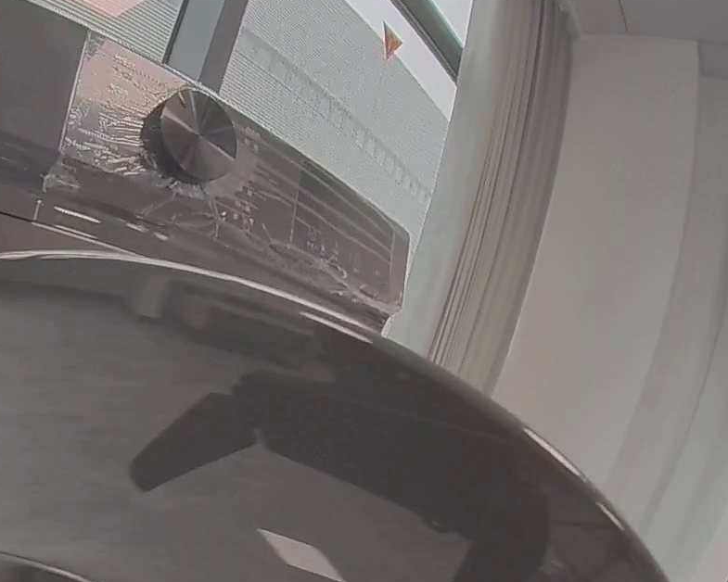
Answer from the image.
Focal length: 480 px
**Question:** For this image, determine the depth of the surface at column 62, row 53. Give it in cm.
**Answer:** ~22.4 cm

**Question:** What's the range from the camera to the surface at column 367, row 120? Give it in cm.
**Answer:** ~165.7 cm

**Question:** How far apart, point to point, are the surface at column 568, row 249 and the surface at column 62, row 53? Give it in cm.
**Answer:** ~269.0 cm

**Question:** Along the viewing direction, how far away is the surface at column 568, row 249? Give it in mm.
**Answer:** ~2626 mm

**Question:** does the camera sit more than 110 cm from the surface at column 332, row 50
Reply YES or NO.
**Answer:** YES

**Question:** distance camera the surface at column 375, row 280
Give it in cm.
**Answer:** ~47.6 cm

